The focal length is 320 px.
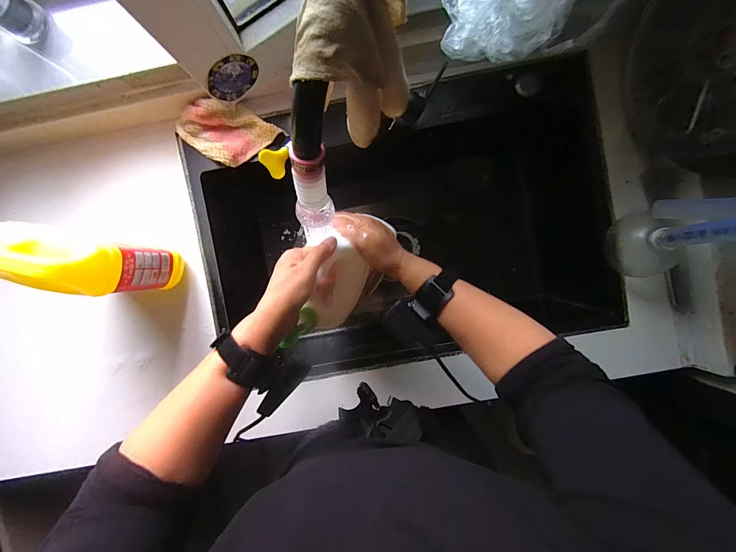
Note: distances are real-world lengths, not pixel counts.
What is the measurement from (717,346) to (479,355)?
0.414 metres

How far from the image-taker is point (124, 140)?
1.866 feet

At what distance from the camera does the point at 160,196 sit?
68.1 cm

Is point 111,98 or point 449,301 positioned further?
point 111,98

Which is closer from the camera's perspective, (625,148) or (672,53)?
(672,53)

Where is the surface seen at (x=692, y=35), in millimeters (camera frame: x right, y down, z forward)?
(412, -306, 408)

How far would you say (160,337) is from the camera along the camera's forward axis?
1.844 feet

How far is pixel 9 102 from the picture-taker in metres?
0.455

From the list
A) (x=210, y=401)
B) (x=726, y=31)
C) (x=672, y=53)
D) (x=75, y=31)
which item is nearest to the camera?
(x=210, y=401)

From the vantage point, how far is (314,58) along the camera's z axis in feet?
0.662

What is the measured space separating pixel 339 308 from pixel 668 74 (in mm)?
555

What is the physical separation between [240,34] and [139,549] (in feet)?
1.627

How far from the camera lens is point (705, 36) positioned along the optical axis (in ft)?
1.295

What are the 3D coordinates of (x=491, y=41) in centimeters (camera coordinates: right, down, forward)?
(12.3, -23.5, 32.2)

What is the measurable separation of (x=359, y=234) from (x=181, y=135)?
0.353 metres

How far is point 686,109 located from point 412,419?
0.537 meters

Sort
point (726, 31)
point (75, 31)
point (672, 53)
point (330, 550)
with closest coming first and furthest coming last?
point (330, 550), point (726, 31), point (672, 53), point (75, 31)

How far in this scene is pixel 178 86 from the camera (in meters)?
0.467

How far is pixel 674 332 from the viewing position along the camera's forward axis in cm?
52.1

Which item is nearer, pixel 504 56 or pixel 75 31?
pixel 504 56

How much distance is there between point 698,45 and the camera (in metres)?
0.403

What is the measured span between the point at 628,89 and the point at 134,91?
746mm

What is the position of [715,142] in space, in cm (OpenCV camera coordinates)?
(43.0, -16.5, 39.7)
